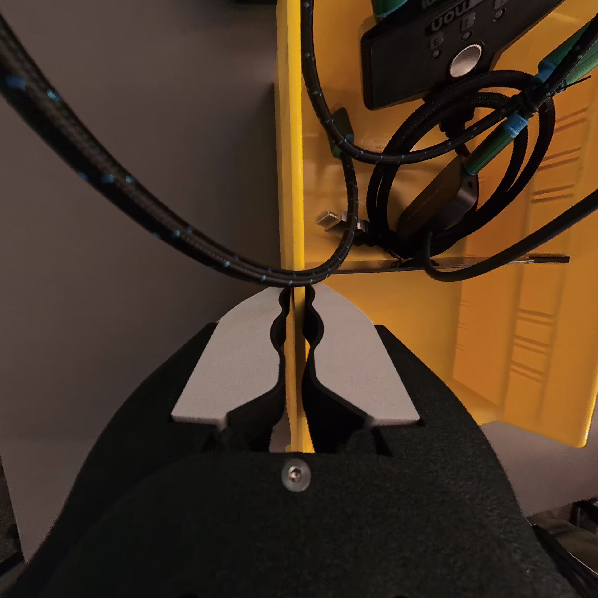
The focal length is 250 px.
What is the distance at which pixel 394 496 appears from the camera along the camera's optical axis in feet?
0.15

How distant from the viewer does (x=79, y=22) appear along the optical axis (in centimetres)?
15.1

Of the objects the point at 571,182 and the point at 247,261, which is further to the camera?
the point at 571,182

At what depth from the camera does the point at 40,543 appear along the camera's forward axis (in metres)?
0.20

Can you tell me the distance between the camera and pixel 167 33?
0.16m

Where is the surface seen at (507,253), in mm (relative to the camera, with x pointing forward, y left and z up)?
(128, -106, 23)

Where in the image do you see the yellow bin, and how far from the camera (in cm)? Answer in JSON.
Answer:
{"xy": [291, 161], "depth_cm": 10.4}

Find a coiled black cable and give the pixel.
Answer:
[438,152]

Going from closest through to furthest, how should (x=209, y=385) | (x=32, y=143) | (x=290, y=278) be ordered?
1. (x=209, y=385)
2. (x=290, y=278)
3. (x=32, y=143)

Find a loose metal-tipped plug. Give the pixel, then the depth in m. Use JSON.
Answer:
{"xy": [330, 220], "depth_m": 0.195}

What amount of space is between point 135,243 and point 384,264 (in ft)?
0.64

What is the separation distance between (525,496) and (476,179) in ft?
1.47

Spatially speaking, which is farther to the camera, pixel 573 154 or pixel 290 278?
pixel 573 154

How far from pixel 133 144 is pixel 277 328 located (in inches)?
6.72

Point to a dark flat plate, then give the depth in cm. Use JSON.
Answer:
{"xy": [453, 263], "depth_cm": 22.4}

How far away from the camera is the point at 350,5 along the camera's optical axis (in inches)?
5.27

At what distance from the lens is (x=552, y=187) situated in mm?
182

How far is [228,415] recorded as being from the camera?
0.209 ft

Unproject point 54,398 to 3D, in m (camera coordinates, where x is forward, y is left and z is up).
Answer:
(0.184, 0.180, -0.073)

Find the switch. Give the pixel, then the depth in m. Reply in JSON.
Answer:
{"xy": [430, 61], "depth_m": 0.132}

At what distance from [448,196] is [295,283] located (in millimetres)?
122

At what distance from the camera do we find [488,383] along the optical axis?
0.23 metres
